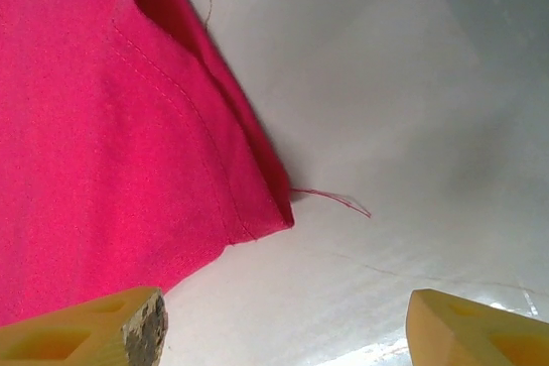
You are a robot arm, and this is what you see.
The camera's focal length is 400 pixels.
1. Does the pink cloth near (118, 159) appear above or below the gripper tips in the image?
The pink cloth near (118, 159) appears above the gripper tips in the image.
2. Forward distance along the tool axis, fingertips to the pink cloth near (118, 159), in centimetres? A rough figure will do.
The pink cloth near (118, 159) is 8 centimetres ahead.
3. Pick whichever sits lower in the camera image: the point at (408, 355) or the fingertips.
In the camera image, the point at (408, 355) appears lower than the fingertips.
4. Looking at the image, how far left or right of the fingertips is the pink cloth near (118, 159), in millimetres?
Around 73 millimetres left.
